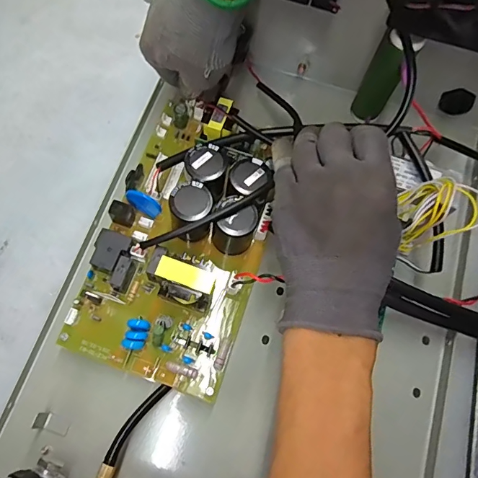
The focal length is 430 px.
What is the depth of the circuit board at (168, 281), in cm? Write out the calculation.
Edge pixels: (230, 99), (127, 372)
Physical size ≈ 23.8 cm
Apparent size = sqrt((230 - 127)^2 + (372 - 99)^2) = 292 px
Distance from the camera = focal length * physical size / apparent size = 430 * 23.8 / 292 = 35.0 cm
